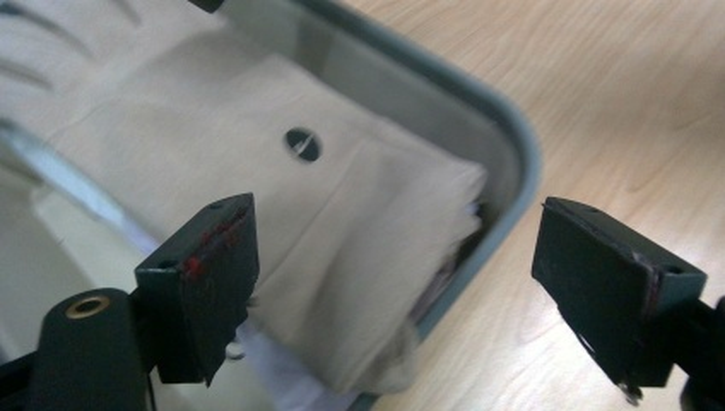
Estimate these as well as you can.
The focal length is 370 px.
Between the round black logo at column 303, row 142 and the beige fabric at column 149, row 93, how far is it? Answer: Roughly 6.1 centimeters.
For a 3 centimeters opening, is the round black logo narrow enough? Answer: Yes.
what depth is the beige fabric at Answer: Roughly 14.1 centimeters.
